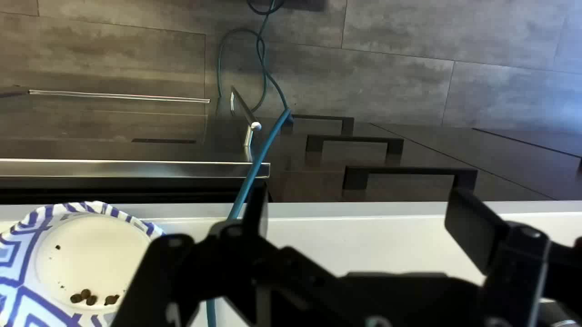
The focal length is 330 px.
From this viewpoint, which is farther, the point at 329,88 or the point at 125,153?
the point at 329,88

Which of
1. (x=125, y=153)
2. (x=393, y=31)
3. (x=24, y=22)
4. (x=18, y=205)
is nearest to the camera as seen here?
(x=18, y=205)

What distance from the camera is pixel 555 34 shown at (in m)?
1.29

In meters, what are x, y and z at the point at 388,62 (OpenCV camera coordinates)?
(0.342, -0.368, 1.197)

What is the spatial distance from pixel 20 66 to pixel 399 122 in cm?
125.2

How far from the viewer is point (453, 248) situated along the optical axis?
388 millimetres

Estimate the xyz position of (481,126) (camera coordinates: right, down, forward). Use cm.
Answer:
(76.5, -15.4, 135.5)

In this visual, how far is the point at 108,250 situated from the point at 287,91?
3.022 ft

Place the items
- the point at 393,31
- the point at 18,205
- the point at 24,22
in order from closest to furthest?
the point at 18,205
the point at 24,22
the point at 393,31

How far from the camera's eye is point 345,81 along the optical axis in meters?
1.19

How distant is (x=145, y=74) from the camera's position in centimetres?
105.4

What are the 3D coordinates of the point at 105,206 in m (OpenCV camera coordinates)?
(-0.148, 0.033, 0.262)

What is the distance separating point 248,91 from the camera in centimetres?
113.1

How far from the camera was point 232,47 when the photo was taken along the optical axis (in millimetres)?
1077

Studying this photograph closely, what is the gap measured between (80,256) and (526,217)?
47.6cm

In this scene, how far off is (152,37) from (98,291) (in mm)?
907

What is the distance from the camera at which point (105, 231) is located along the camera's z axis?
0.31m

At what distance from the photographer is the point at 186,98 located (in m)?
1.10

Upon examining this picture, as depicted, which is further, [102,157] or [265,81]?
[265,81]

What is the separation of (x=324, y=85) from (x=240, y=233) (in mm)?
1114

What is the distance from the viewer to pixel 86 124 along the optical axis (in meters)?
1.06
